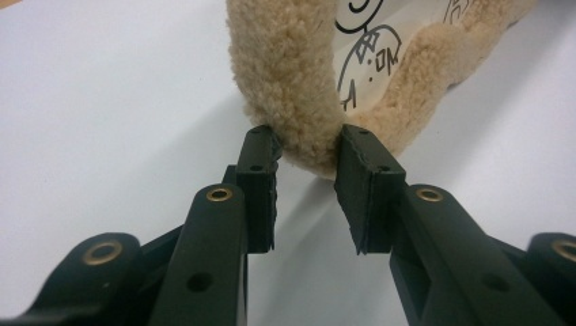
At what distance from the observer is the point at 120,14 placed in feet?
0.852

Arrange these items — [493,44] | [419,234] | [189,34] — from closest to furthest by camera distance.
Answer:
[419,234] < [493,44] < [189,34]

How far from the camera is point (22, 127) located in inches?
7.13

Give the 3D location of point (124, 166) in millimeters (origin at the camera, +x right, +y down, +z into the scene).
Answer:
(-88, 2, 159)

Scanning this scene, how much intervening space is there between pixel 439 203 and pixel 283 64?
58 mm

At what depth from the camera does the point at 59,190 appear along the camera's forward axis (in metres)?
0.152

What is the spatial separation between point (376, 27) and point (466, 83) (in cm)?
10.5

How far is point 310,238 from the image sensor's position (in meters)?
0.131

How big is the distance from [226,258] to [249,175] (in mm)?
27

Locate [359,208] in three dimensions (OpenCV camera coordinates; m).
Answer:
(0.022, 0.014, 0.088)

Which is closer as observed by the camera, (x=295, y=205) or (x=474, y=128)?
(x=295, y=205)

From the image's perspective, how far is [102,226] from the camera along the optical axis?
139mm

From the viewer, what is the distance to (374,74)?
0.133 m

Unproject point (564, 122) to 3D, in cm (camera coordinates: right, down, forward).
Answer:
(15.5, -2.2, 16.2)

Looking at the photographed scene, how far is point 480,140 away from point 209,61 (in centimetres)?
17.9

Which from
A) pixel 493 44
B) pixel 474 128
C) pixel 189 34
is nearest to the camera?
pixel 474 128

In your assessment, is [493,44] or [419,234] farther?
[493,44]

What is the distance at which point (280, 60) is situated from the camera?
0.287 feet

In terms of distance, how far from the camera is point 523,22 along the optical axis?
0.222 meters

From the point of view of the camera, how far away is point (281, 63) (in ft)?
0.289

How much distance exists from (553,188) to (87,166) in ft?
0.781

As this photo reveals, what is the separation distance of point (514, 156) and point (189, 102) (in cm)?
18.6

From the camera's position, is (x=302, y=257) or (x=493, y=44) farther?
(x=493, y=44)
